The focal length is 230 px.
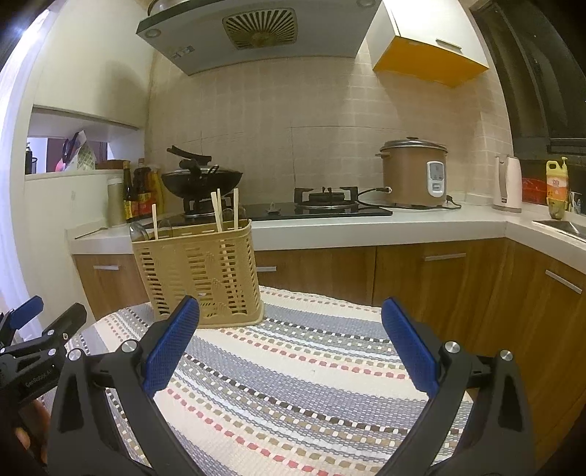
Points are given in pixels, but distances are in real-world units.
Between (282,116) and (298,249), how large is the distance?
75.8cm

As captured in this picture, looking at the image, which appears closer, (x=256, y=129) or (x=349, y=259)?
(x=349, y=259)

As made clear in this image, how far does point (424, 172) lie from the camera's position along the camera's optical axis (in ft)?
2.129

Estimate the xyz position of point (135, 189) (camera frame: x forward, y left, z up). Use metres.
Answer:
(0.849, 0.732, 0.227)

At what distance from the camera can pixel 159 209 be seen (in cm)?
101.3

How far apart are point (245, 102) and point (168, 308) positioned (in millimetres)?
995

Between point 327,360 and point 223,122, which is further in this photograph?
point 223,122

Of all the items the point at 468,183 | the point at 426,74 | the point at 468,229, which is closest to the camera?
the point at 468,229

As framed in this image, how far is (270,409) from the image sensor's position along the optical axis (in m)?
0.171

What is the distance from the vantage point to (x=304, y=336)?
0.281 metres

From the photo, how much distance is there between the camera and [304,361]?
0.236 metres

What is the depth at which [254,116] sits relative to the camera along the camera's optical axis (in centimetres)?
95.4

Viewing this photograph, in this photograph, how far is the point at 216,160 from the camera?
1.010 metres

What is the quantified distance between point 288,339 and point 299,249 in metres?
0.238

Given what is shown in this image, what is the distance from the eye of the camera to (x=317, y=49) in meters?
0.807

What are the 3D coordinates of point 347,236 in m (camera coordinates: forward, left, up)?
(0.468, -0.115, 0.004)

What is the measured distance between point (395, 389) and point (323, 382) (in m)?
0.076
